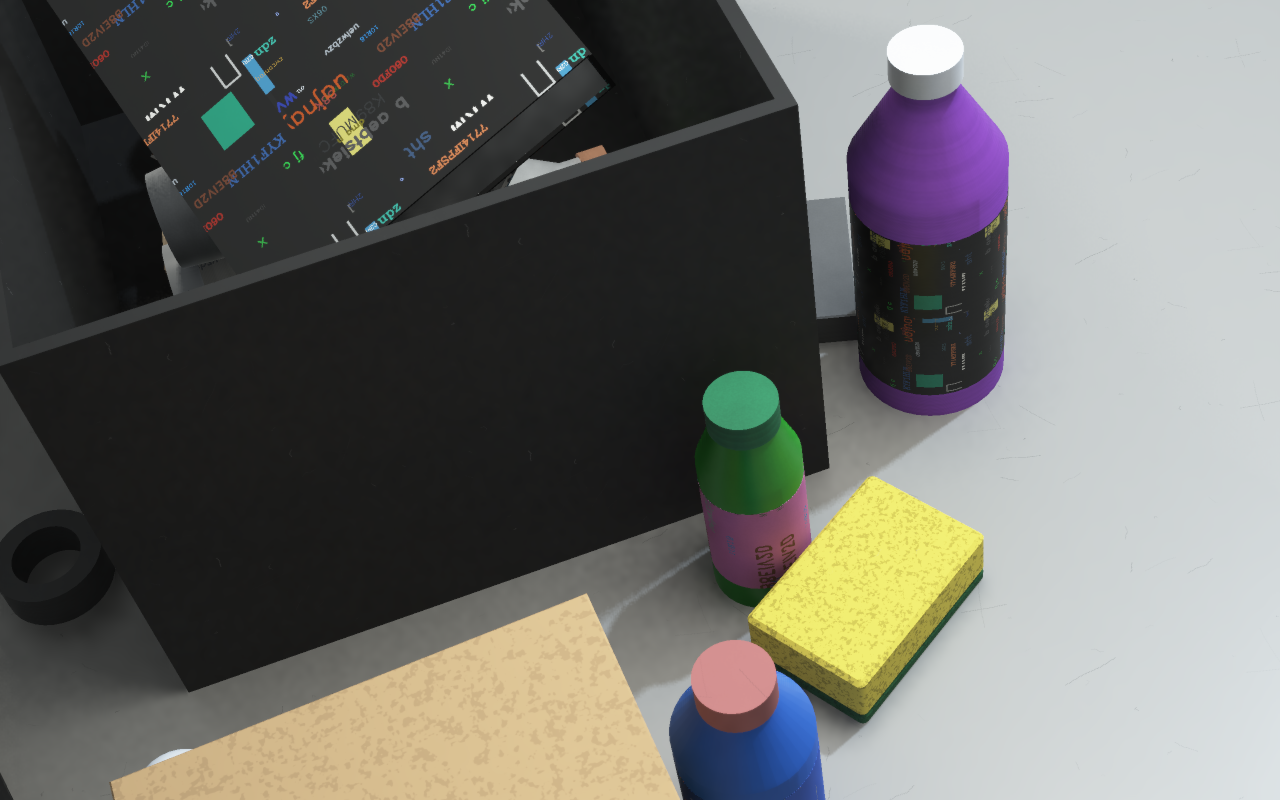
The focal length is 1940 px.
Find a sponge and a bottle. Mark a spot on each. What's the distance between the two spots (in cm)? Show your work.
Sponge: at (868, 597), depth ≈ 79.5 cm
Bottle: at (750, 486), depth ≈ 77.1 cm
Offset across the image ≈ 6.8 cm
Depth offset = 79.5 - 77.1 = 2.4 cm
Straight-line distance = √(offset across the image² + depth offset²) = √(6.8² + 2.4²) = 7.2 cm
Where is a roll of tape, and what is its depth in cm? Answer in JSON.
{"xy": [65, 589], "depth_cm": 86.6}
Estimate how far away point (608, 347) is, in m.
0.77
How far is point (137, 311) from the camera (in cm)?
68.5
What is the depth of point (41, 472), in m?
0.94
